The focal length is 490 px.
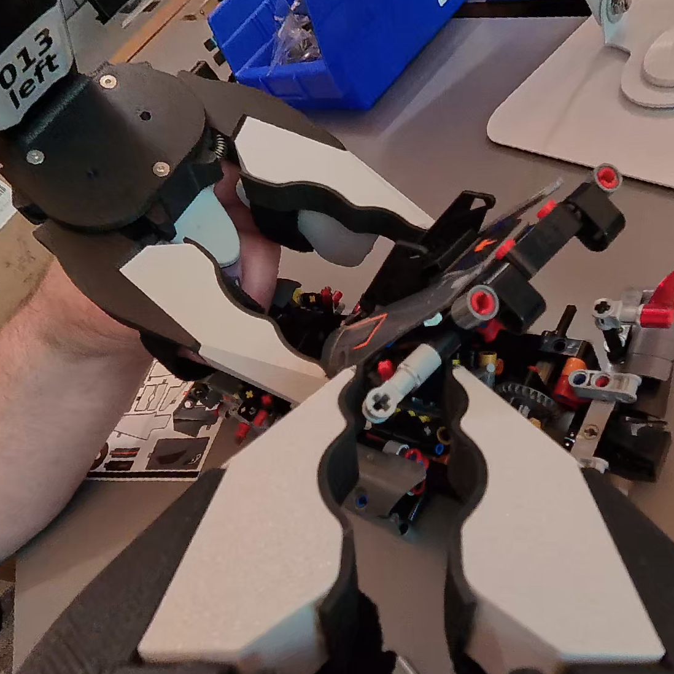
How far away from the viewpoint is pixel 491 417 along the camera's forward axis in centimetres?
10.3

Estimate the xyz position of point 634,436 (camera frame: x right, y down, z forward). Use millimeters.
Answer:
(99, 33, 148)

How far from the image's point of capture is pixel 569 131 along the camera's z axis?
0.303 metres

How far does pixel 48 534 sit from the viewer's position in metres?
0.381

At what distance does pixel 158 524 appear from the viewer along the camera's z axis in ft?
0.269

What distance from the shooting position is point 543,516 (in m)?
0.075

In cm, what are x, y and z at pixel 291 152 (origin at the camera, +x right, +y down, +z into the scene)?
(-1.4, -6.8, 21.0)

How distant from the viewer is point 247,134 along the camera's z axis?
21.3cm

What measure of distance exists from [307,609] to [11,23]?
0.605ft

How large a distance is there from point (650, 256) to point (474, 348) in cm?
12.4

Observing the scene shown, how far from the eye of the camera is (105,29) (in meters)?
2.392

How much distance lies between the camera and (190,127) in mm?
207

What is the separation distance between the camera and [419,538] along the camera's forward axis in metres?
0.201

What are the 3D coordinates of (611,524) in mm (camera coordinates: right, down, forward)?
(46, 31, 72)
